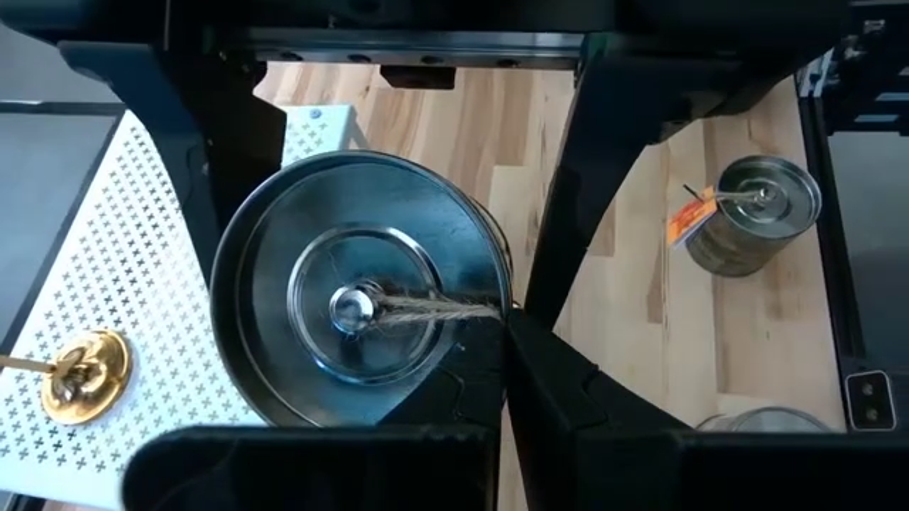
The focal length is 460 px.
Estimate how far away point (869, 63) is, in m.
0.563
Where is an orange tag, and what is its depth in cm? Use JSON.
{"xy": [692, 215], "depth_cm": 38.1}
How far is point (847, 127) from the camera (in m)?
0.653
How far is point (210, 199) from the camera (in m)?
0.121
